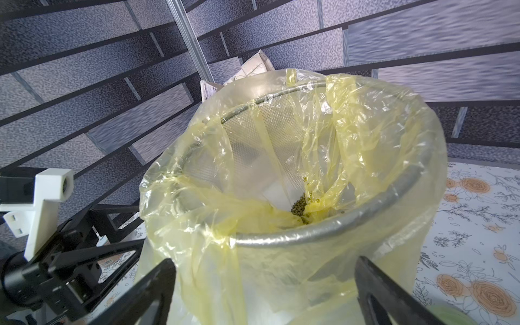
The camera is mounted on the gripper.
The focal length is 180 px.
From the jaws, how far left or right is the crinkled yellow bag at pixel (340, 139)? Right by 10.0 cm.
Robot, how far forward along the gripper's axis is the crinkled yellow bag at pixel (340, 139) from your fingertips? ~16.5 cm.
